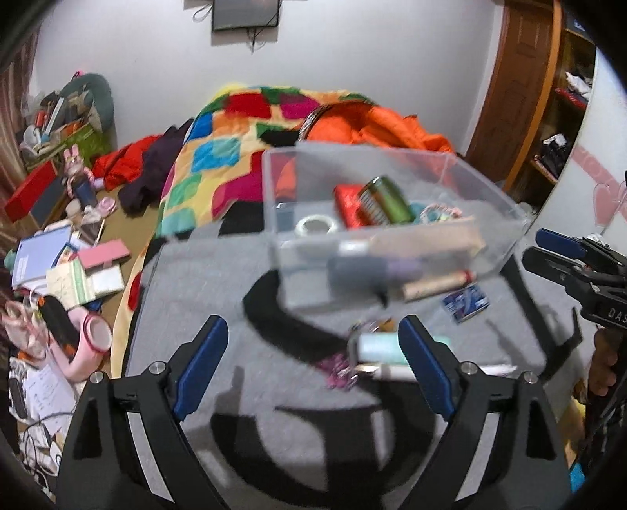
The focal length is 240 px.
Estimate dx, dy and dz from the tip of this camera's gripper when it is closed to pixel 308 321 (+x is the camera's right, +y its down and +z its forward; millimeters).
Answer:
(-4, 16, 43)

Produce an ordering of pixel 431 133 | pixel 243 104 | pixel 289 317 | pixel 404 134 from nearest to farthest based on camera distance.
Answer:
pixel 289 317, pixel 404 134, pixel 243 104, pixel 431 133

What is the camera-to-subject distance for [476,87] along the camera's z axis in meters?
1.463

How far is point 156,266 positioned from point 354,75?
5.844 ft

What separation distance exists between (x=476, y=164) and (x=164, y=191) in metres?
2.503

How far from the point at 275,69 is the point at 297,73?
15.2 cm

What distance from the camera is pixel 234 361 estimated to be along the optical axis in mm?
150

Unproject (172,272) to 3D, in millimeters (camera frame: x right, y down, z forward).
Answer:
(-134, 17, 200)

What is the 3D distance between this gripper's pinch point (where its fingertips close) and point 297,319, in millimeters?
47

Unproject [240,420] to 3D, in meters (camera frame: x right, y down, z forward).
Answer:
(-0.046, 0.105, 0.120)

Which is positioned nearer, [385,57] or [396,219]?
[396,219]

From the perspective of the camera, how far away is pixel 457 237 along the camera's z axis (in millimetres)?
167

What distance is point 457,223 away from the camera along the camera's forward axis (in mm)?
154

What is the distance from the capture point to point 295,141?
0.549 m

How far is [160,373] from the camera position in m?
0.062

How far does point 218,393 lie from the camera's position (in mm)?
131

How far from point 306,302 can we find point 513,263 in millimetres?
268

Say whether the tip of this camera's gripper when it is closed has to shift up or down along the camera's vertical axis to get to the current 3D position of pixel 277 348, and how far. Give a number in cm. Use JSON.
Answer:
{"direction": "down", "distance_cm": 3.2}

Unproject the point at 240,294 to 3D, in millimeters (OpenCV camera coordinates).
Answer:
(-61, 34, 192)

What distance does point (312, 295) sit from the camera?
18.4 cm

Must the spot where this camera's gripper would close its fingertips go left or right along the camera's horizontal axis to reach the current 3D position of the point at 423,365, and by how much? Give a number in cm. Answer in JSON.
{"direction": "right", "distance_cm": 4.2}

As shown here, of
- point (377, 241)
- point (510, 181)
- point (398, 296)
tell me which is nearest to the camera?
point (377, 241)

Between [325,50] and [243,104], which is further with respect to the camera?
[325,50]

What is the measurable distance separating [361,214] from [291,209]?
92mm

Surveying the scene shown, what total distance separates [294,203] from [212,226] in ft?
0.345

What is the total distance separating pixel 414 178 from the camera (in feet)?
0.995

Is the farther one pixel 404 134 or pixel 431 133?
pixel 431 133
